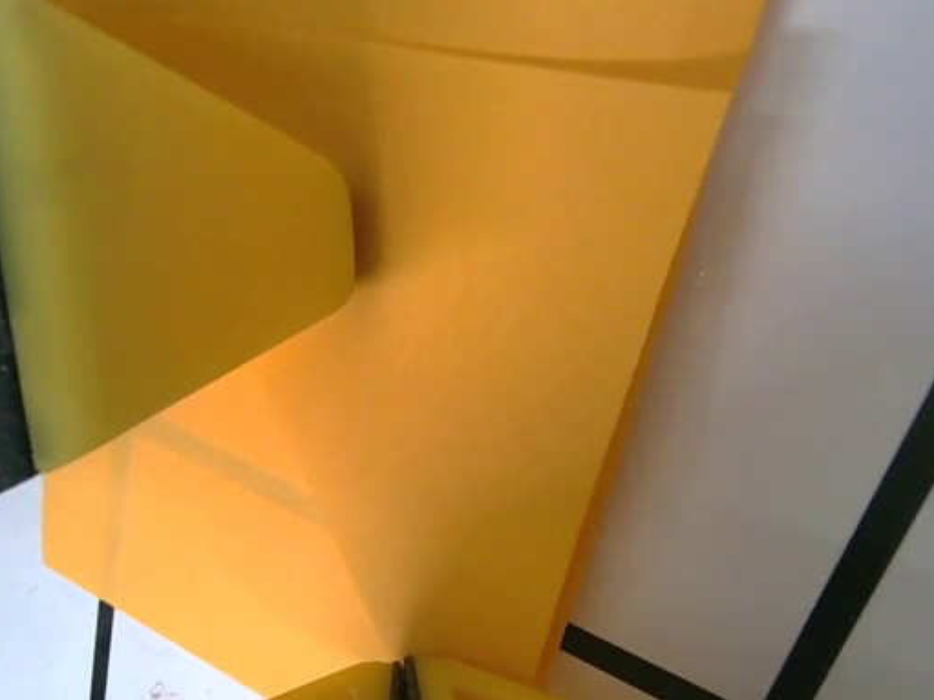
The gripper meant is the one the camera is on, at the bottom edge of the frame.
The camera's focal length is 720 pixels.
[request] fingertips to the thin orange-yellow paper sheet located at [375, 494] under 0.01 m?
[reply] no
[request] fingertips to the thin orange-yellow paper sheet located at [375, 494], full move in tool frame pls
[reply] left by 0.004 m; up by 0.022 m; forward by 0.014 m
